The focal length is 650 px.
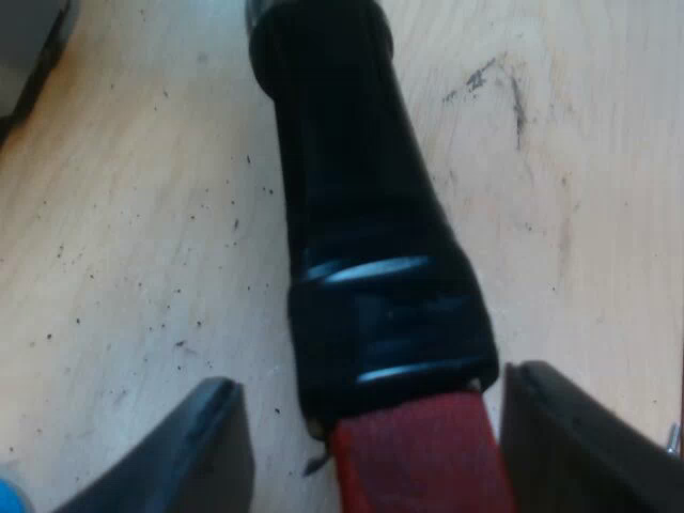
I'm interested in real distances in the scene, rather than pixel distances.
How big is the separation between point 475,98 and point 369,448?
0.209 m

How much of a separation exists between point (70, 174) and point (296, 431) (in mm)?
143

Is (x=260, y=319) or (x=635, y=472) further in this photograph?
(x=260, y=319)

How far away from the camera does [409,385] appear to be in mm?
106

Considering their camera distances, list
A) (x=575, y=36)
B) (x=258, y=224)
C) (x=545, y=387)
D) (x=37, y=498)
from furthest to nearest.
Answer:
(x=575, y=36), (x=258, y=224), (x=37, y=498), (x=545, y=387)

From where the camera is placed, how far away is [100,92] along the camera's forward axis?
0.284m

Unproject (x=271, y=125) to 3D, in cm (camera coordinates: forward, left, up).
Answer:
(27.6, 3.3, 6.3)

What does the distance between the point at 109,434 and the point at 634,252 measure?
0.673ft

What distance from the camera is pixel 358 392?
0.105 m

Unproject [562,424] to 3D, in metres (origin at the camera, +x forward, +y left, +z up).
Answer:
(0.090, -0.029, -0.021)

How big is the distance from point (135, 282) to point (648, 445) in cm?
20.7

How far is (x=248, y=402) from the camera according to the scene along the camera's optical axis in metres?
0.233

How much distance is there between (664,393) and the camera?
0.230 metres

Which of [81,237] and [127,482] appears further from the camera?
[81,237]

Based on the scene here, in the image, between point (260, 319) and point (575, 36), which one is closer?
point (260, 319)

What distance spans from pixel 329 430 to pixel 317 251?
32mm

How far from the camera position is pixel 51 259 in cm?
25.6

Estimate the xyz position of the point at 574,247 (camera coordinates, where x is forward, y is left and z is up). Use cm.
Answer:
(25.2, -8.7, 1.0)

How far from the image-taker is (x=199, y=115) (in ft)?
0.914

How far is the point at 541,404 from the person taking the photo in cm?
9.7

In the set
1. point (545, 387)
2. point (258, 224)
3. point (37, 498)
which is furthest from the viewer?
point (258, 224)

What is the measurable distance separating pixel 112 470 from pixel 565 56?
265 millimetres

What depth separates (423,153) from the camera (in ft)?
0.884
